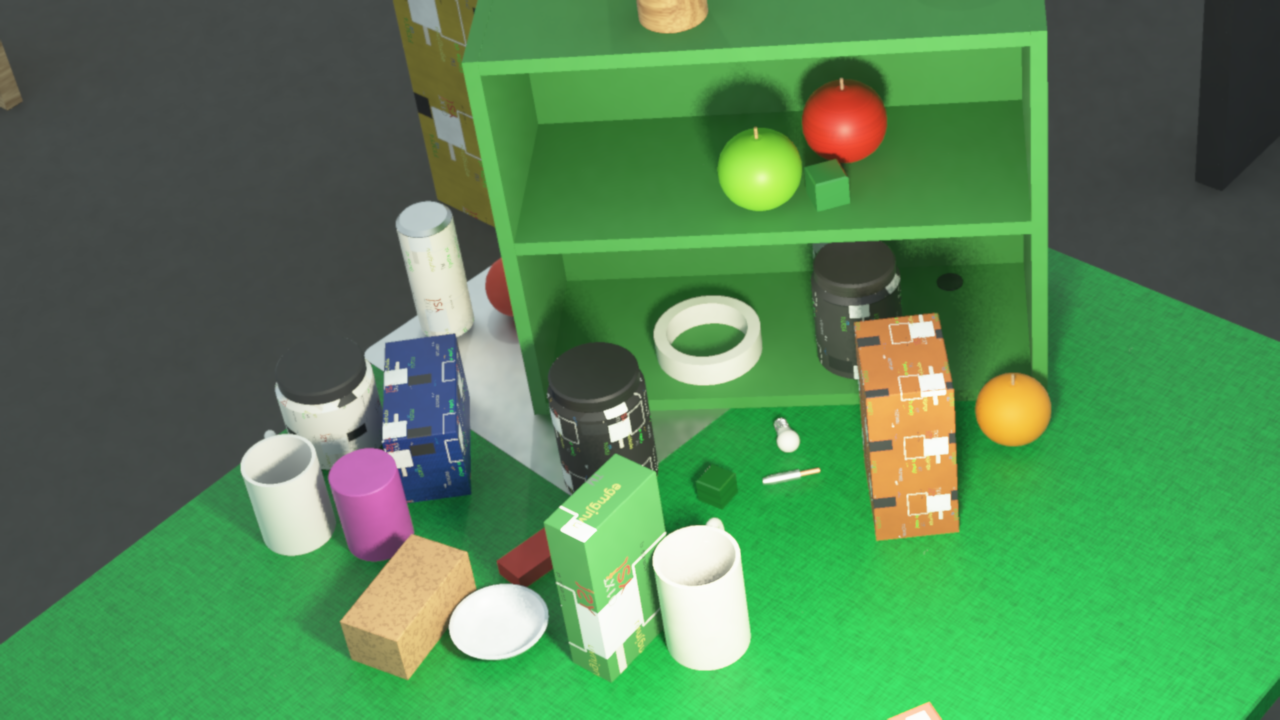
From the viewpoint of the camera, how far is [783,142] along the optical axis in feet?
6.162

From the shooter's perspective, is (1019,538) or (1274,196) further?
(1274,196)

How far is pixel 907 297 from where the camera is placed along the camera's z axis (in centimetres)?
209.0

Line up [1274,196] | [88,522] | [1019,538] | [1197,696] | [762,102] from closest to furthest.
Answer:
[1197,696] < [1019,538] < [762,102] < [88,522] < [1274,196]

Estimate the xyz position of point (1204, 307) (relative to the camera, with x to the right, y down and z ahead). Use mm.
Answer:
(873, -81, 3439)

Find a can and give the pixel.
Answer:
(435, 269)

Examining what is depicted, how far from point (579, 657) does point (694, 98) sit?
53.3 cm

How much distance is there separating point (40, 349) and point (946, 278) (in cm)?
206.4

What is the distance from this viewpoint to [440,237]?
206.4 centimetres

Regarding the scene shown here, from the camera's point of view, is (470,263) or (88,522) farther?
(470,263)

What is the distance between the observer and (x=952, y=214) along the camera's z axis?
6.149ft

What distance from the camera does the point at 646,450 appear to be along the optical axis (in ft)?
6.313

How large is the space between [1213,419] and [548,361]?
599 millimetres

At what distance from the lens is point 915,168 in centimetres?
192.9

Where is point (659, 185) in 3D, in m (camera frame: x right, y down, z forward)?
(0.017, -0.153, 1.955)

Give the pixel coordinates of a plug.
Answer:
(787,476)

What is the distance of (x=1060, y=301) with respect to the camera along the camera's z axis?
2.081 metres

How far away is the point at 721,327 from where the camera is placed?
82.28 inches

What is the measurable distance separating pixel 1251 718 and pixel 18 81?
325.1 centimetres
